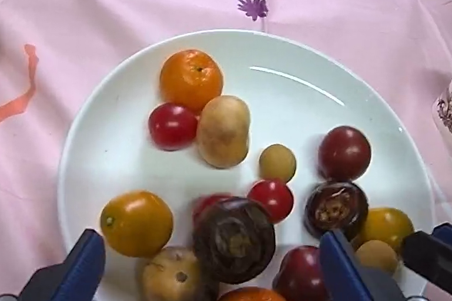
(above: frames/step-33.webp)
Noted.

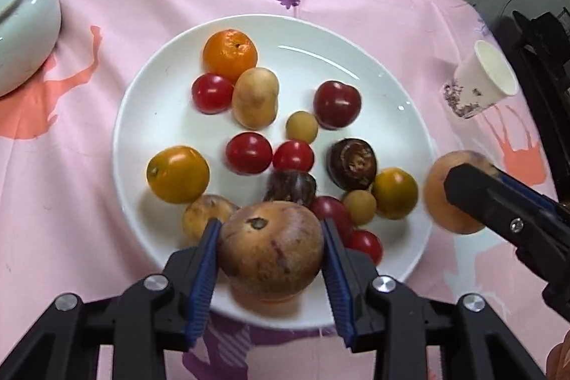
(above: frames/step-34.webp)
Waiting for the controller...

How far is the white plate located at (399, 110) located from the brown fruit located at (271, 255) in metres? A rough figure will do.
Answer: 0.22m
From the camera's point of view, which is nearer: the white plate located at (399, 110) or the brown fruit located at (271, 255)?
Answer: The brown fruit
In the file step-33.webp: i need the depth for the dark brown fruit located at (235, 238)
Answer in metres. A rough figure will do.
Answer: 0.16m
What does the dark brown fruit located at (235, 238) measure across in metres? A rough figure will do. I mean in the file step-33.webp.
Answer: 0.04m
